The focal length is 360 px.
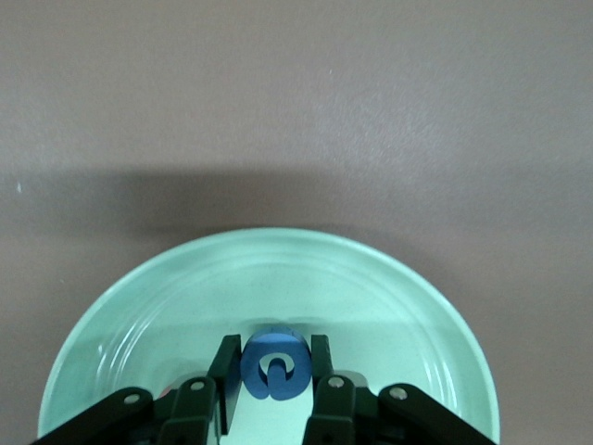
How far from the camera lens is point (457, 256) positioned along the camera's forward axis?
0.552 feet

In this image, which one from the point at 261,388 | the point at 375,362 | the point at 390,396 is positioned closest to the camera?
the point at 390,396

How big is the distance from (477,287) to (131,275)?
0.15m

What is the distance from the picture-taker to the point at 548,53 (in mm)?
156

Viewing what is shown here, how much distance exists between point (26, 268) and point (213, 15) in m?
0.14

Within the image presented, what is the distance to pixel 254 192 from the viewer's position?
16.1 centimetres

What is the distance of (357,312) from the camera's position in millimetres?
164

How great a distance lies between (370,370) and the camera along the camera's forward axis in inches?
6.66

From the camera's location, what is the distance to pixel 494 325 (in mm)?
174

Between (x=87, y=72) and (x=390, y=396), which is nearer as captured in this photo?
(x=390, y=396)

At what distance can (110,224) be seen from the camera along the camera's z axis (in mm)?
162

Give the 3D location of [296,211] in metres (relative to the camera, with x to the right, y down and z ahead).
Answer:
(-0.001, -0.006, 0.163)

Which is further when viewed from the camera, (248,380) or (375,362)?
(375,362)

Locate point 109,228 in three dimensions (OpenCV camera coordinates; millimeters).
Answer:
(-86, 2, 162)

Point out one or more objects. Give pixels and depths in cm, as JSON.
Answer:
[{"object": "blue letter", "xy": [273, 366], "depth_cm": 14.6}]

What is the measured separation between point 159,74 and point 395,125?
105mm

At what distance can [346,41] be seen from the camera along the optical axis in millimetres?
154

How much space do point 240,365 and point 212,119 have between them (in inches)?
4.19
